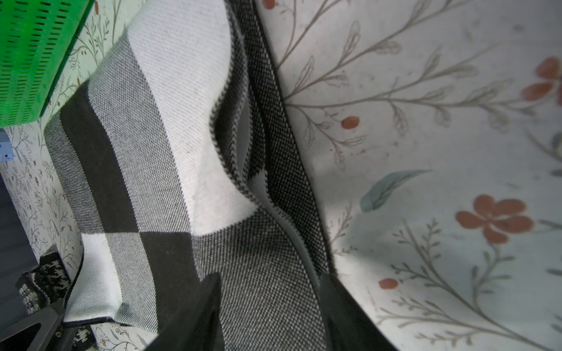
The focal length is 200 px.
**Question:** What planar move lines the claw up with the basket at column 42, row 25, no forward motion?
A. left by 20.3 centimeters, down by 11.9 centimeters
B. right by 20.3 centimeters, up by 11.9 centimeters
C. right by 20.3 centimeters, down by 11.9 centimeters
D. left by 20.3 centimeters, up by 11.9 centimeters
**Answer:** D

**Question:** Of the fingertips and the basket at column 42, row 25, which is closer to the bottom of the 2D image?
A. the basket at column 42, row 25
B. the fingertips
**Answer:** B

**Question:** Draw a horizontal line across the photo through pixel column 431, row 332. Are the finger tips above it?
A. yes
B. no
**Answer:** A

